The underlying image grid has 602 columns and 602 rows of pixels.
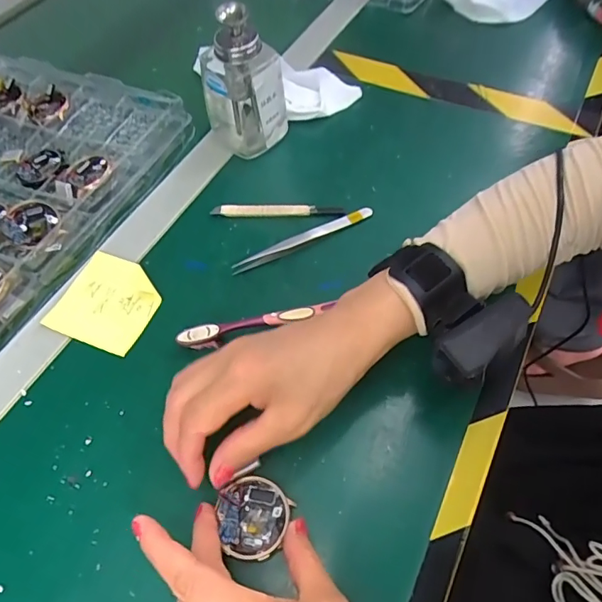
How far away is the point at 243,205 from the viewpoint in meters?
0.427

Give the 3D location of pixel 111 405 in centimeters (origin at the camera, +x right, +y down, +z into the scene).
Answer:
(-13.1, 7.2, 33.3)

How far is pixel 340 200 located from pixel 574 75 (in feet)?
1.217

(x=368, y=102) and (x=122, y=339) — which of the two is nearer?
(x=122, y=339)

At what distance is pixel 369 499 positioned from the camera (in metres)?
0.309

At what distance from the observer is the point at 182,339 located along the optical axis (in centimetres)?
34.0

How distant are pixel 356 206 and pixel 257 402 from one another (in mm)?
237

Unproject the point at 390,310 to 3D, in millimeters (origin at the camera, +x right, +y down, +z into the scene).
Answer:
(53, 6, 285)

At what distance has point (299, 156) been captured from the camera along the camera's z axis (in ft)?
1.514

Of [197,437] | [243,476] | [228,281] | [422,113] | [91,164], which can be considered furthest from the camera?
[422,113]

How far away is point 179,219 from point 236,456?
0.234m

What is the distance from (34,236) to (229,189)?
168 mm

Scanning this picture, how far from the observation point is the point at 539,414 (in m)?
0.502

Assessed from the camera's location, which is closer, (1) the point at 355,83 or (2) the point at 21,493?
(2) the point at 21,493

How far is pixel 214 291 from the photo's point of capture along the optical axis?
38.1cm

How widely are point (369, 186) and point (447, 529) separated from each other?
11.20 inches

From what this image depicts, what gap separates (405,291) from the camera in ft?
0.931

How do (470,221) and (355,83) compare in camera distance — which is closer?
(470,221)

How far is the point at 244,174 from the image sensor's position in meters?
0.453

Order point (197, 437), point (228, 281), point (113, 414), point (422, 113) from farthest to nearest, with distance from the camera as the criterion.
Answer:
point (422, 113) → point (228, 281) → point (113, 414) → point (197, 437)

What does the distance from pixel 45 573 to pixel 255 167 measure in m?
0.350

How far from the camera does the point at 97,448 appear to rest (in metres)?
0.316

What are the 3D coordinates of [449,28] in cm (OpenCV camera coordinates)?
(19.1, -35.0, 62.0)
